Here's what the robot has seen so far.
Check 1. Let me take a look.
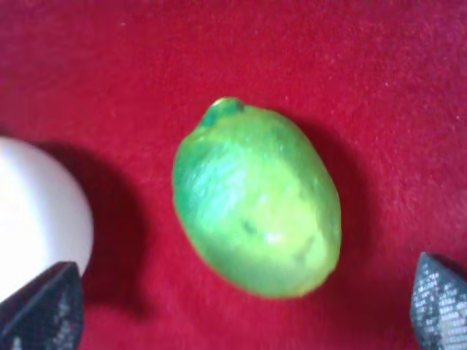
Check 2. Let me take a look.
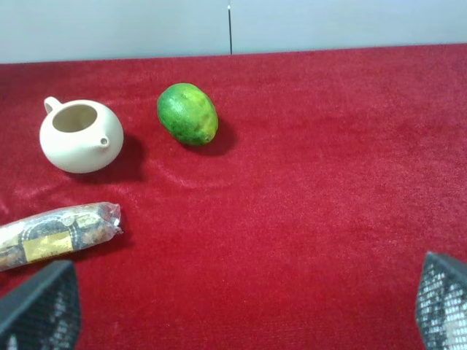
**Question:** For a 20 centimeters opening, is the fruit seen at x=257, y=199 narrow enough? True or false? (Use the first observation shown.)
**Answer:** True

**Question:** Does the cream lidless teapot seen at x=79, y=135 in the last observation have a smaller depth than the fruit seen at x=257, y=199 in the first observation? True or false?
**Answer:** False

